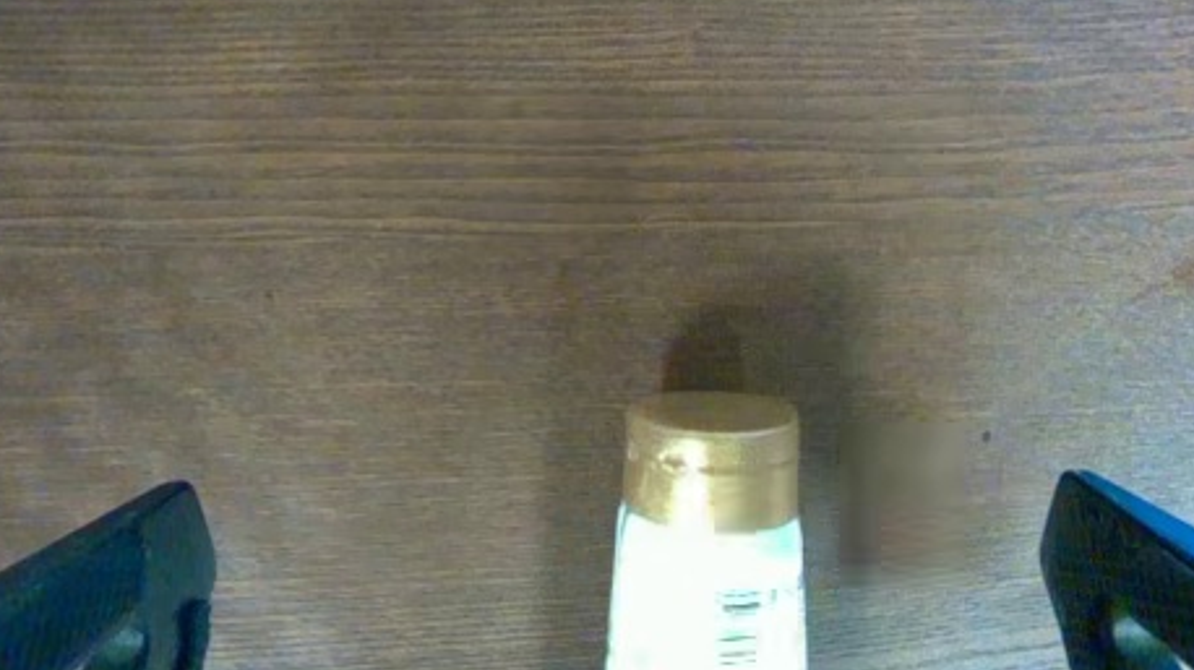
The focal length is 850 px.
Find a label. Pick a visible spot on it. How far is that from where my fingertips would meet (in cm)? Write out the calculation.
Where the fingertips would meet: pixel (625, 525), depth ~ 9.5 cm
Label: pixel (710, 587), depth ~ 21.4 cm
Forward = object depth - fingertip depth = 21.4 - 9.5 = 11.9 cm
Right of the fingertips ~ 2.0 cm
Down from the fingertips ~ 5.8 cm
Total distance = sqrt(forward**2 + right**2 + down**2) = sqrt(11.9**2 + 2.0**2 + 5.8**2) = 13.4 cm
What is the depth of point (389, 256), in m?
0.26
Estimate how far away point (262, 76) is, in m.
0.26
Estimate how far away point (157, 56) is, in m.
0.26
